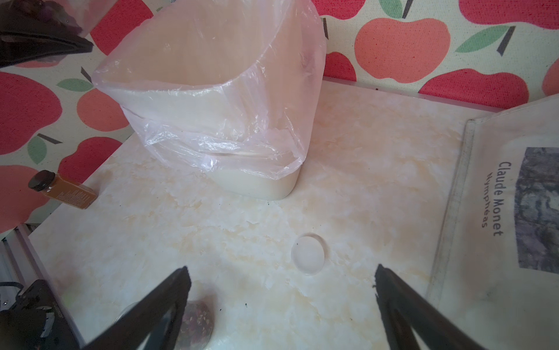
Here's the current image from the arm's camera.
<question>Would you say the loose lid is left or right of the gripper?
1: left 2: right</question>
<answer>2</answer>
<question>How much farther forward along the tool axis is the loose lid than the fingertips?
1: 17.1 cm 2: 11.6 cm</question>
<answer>1</answer>
